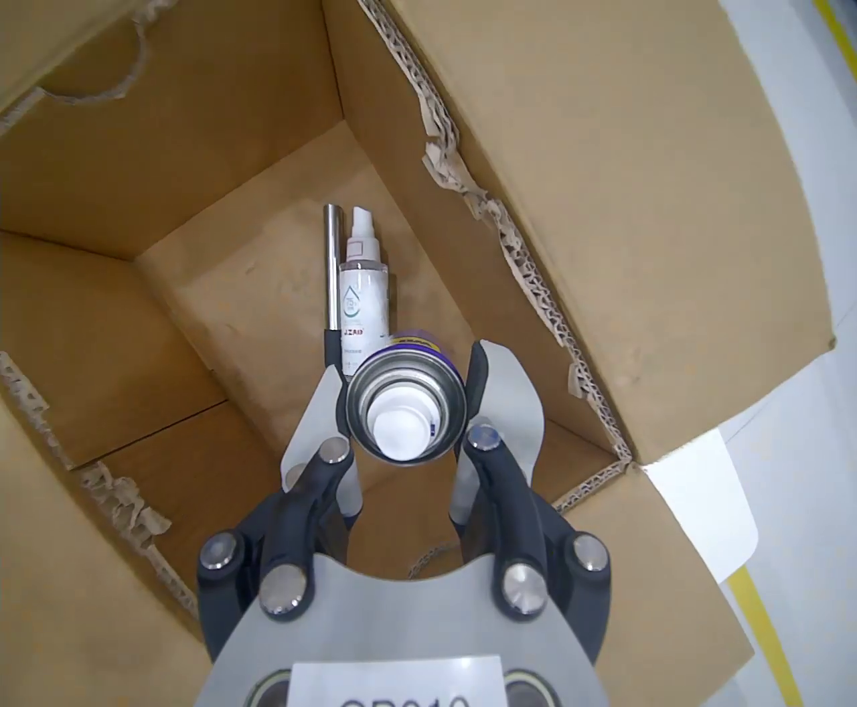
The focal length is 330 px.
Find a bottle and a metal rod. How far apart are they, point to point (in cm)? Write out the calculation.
Bottle: at (364, 302), depth ≈ 25.3 cm
Metal rod: at (335, 214), depth ≈ 26.7 cm
Gap in the image plane ≈ 8.1 cm
Depth gap = 26.7 − 25.3 = 1.4 cm
Total distance = √(gap in the image plane² + depth gap²) = √(8.1² + 1.4²) = 8.2 cm
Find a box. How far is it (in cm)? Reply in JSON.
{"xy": [581, 190], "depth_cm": 14.3}
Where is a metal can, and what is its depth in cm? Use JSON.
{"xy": [406, 404], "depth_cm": 9.9}
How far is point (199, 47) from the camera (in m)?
0.150
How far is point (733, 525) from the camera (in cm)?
35.9
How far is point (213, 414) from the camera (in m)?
0.256
